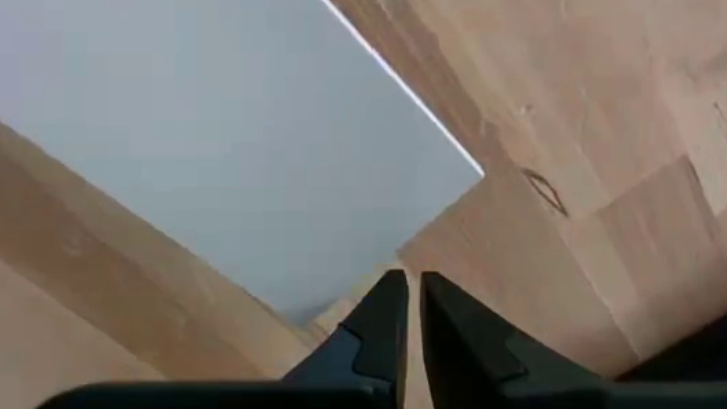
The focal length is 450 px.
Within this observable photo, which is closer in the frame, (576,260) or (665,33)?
(665,33)

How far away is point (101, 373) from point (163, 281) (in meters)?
0.044

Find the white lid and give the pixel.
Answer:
[208,130]

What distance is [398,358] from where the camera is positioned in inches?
2.53

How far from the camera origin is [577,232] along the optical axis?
0.457 ft

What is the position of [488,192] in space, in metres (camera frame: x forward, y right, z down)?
(0.131, 0.037, -0.004)

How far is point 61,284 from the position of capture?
0.434 ft

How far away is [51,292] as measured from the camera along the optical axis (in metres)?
0.133

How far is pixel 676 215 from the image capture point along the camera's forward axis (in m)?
0.140

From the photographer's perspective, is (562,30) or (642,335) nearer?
(562,30)

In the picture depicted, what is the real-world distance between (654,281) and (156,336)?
168mm

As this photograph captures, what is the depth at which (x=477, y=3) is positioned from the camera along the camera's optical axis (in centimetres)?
11.0

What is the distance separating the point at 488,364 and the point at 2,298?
0.143 m

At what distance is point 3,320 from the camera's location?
136mm

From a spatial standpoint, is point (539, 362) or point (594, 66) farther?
point (594, 66)

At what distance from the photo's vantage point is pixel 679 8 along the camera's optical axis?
4.49 inches

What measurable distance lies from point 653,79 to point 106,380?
0.642ft

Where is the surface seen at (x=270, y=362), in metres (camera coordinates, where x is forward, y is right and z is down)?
(0.151, -0.031, 0.054)
